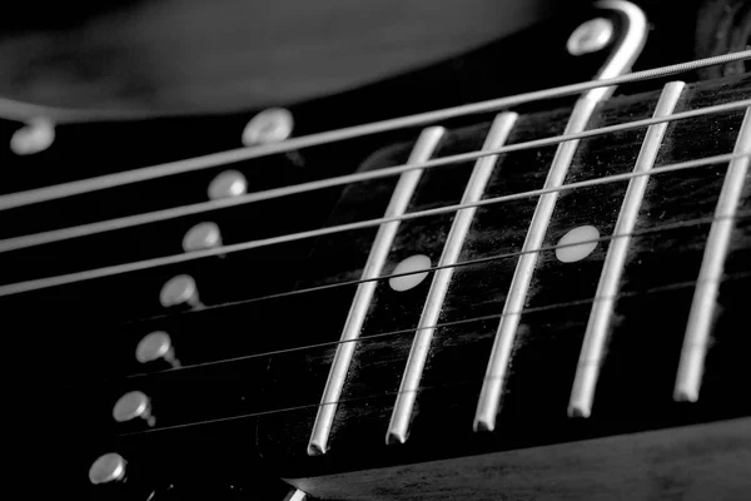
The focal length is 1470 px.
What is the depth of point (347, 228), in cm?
23.4
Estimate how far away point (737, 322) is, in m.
0.185
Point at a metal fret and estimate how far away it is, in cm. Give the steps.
Location: (618, 259)
Opposite edges: (573, 415), (671, 82)
Apparent size = √((671 - 573)² + (415 - 82)²) = 347 px
Real size ≈ 4.7 cm
Distance = focal length × real size / apparent size = 1470 × 4.7 / 347 = 19.9 cm
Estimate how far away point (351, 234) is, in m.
0.238
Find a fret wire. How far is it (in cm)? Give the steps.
Location: (528, 268)
Opposite edges: (476, 428), (586, 95)
Apparent size = √((586 - 476)² + (428 - 95)²) = 351 px
Real size ≈ 4.9 cm
Distance = focal length × real size / apparent size = 1470 × 4.9 / 351 = 20.5 cm
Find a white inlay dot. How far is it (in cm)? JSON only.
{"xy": [577, 244], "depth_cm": 20.5}
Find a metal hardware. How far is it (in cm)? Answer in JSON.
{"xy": [268, 127], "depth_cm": 26.4}
